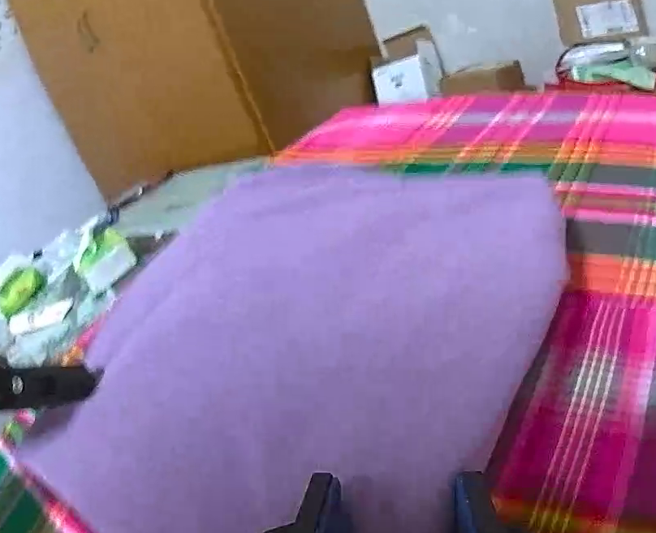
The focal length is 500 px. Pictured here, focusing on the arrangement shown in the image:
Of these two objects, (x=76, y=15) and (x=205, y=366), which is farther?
(x=76, y=15)

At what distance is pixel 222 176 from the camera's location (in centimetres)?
102.4

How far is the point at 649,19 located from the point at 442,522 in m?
1.267

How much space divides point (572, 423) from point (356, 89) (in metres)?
1.286

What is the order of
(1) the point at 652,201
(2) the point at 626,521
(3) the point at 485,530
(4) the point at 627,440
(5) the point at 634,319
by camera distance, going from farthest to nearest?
(1) the point at 652,201, (5) the point at 634,319, (4) the point at 627,440, (2) the point at 626,521, (3) the point at 485,530

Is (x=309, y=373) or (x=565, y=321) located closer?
(x=309, y=373)

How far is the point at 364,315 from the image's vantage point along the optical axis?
0.180 m

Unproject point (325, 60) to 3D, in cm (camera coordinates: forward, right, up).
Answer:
(121.6, -1.9, 53.1)

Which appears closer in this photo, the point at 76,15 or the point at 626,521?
the point at 626,521

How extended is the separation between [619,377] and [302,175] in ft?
0.647

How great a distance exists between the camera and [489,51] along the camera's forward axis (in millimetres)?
1222

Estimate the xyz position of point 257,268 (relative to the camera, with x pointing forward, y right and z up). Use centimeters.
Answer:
(22.4, -3.1, 0.0)

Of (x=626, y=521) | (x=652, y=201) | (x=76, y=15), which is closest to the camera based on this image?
(x=626, y=521)

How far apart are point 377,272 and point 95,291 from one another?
71.9 cm

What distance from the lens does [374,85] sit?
4.532 ft

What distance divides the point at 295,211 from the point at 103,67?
1.206 meters

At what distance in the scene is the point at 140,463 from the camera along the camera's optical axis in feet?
0.540

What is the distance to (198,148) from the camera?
46.55 inches

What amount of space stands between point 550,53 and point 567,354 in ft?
3.949

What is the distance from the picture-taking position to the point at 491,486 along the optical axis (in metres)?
0.149

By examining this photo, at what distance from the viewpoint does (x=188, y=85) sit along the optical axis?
1072mm

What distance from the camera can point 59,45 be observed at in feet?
3.954

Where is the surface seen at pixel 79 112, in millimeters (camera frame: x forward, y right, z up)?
(1361, -763, 495)
